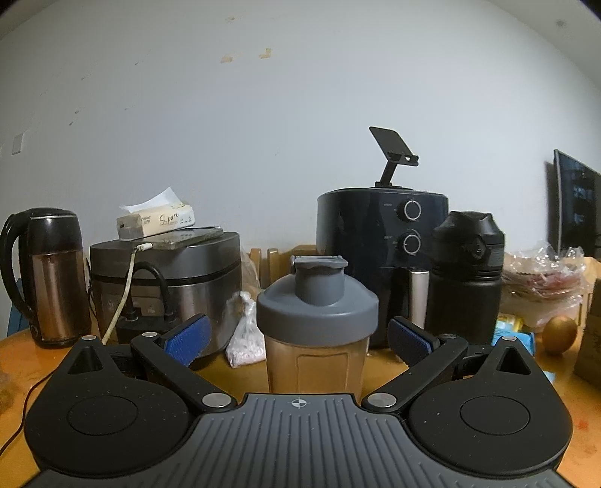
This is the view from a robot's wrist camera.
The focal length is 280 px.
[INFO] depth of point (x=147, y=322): 269 mm
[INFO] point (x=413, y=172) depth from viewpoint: 902 mm
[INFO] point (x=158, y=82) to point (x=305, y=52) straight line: 542 mm
